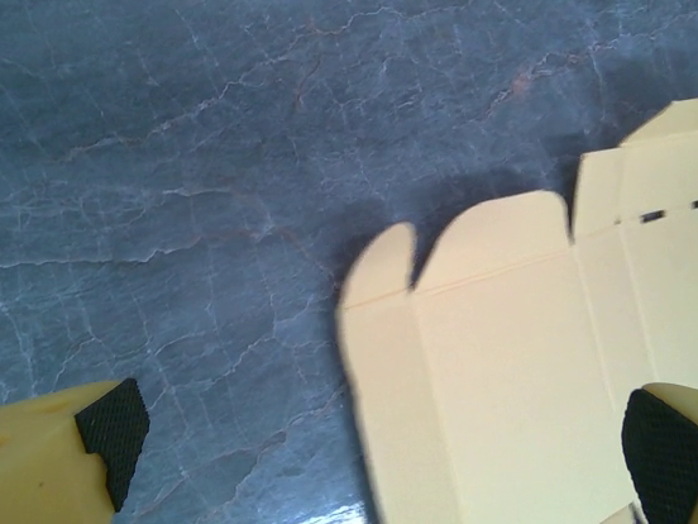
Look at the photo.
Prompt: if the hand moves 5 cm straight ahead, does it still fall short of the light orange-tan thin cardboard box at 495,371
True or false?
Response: True.

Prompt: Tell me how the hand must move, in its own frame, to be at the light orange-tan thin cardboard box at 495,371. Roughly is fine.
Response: Right 5 cm, down 9 cm, forward 11 cm.

